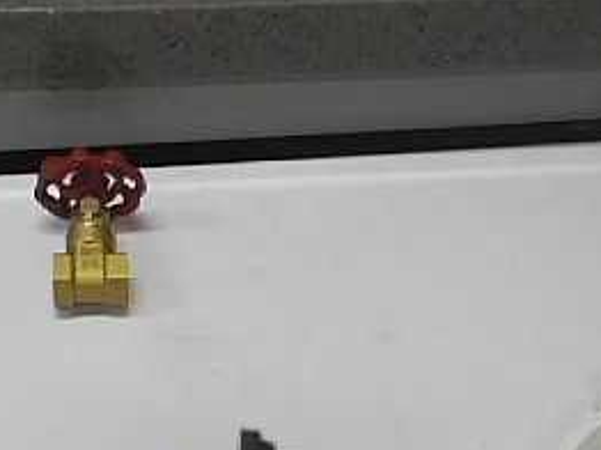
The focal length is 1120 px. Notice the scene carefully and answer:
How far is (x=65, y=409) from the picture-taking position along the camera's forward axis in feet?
1.511

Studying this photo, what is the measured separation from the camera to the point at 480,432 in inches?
18.52

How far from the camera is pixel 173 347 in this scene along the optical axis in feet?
1.617

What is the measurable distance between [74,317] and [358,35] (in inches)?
7.61

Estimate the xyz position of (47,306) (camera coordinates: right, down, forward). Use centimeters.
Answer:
(-11.5, 3.7, 50.4)

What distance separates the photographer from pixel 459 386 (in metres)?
0.489

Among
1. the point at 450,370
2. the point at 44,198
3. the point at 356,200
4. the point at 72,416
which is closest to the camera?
the point at 72,416

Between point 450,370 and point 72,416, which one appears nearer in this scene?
point 72,416

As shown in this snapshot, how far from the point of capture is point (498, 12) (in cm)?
55.7

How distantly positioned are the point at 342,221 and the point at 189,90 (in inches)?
4.05

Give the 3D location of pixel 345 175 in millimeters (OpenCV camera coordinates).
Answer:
(23, -26, 596)

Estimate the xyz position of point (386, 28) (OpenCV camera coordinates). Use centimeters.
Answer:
(4.1, -9.5, 55.3)

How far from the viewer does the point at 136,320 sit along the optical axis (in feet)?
1.651

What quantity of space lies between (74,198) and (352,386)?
0.162 meters

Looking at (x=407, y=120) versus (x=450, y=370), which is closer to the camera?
(x=450, y=370)

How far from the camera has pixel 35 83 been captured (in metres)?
0.540

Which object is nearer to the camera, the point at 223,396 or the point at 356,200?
the point at 223,396

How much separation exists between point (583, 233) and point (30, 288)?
0.274m

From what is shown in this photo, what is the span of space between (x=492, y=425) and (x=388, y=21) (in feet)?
0.657

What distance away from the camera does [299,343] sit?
19.71 inches

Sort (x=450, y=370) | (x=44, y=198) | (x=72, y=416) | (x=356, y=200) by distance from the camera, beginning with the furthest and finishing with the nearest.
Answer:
(x=356, y=200) > (x=44, y=198) > (x=450, y=370) > (x=72, y=416)

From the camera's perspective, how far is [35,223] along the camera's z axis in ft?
1.793

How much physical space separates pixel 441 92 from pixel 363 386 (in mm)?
191
